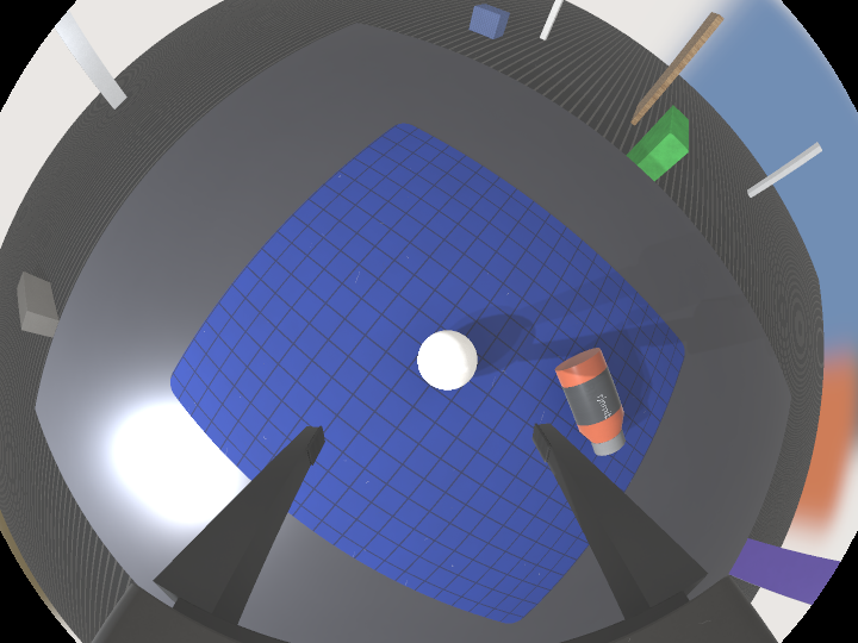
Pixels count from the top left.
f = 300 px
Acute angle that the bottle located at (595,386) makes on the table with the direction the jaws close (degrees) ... 66
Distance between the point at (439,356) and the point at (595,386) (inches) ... 4.8
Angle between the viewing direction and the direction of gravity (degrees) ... 12
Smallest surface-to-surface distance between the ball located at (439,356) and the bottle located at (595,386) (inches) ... 2.7
